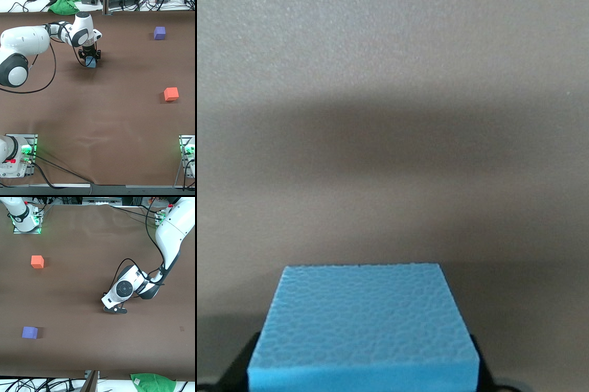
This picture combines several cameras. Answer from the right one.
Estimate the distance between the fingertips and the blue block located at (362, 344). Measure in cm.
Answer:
5.5 cm.
